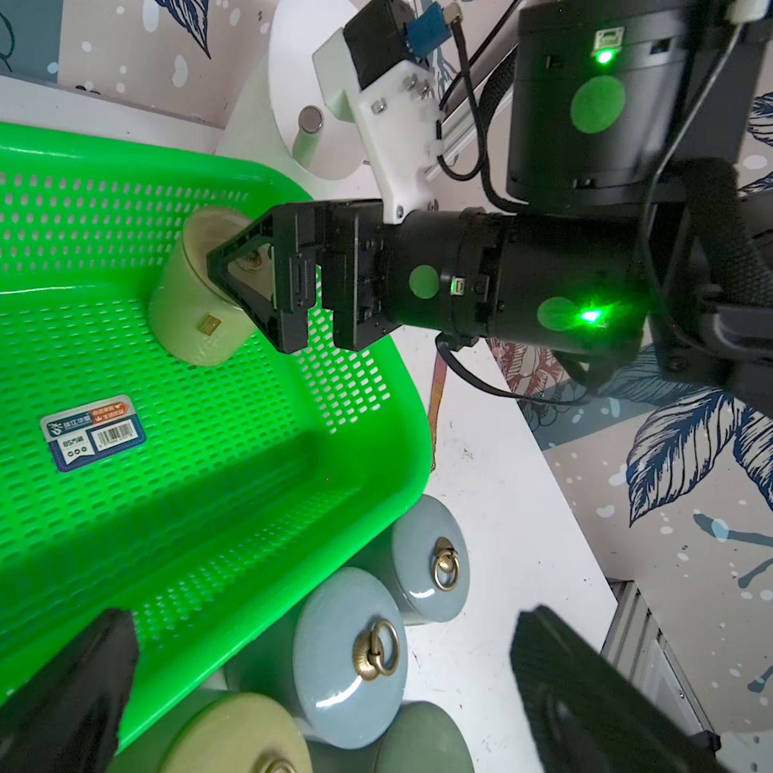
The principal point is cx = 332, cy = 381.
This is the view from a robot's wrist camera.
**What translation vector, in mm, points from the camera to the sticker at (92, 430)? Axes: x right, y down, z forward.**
(-151, 32, 279)

